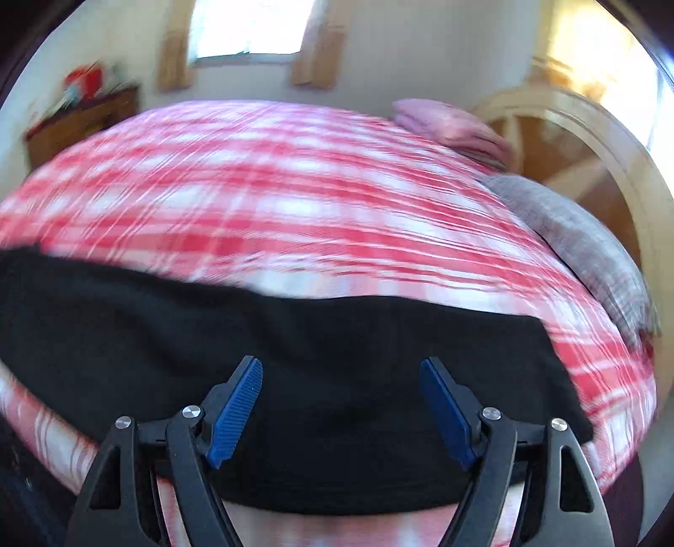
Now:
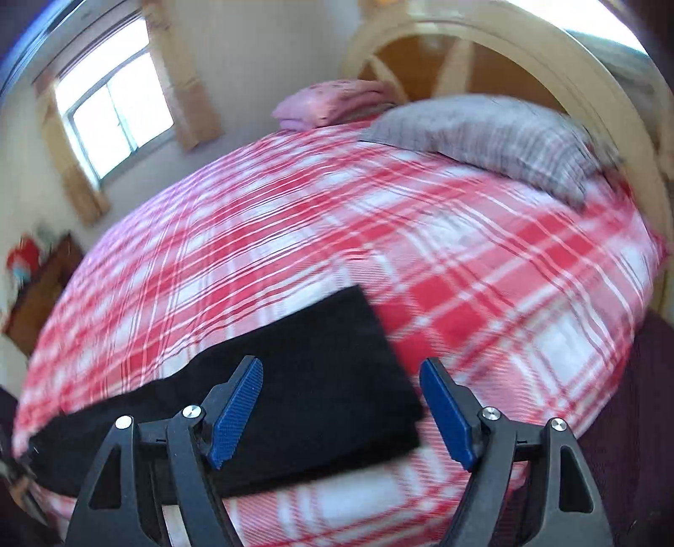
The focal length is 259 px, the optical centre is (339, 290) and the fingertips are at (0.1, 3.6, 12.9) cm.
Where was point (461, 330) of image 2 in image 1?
[589, 392]
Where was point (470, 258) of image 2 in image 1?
[584, 344]
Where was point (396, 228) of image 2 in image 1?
[532, 285]
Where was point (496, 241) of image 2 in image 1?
[595, 342]
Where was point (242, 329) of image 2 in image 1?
[399, 291]
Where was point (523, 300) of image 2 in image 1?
[613, 389]
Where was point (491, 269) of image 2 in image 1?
[596, 359]
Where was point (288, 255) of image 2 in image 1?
[433, 245]
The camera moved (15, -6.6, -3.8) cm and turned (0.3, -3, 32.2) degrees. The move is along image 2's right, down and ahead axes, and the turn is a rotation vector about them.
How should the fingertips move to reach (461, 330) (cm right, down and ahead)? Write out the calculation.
Same point in image 1: (589, 392)
Lens distortion: too large to triangulate
Depth by eye: about 15.7 cm
Right of the camera: about 8.1 cm
Down from the camera: about 2.7 cm
From the fingertips = (right, down, depth) - fingertips = (8.1, 2.7, 15.7) - (0.1, 3.6, 12.9) = (8.0, -0.9, 2.8) cm
Between the fingers? no
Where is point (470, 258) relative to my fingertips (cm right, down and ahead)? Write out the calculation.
Same point in image 1: (584, 344)
Lens distortion: too large to triangulate
Depth by eye: about 20.5 cm
Right of the camera: about 11.5 cm
Down from the camera: about -2.7 cm
From the fingertips = (right, down, depth) - fingertips = (11.5, -2.7, 20.5) - (0.1, 3.6, 12.9) = (11.4, -6.3, 7.6) cm
Between the fingers? no
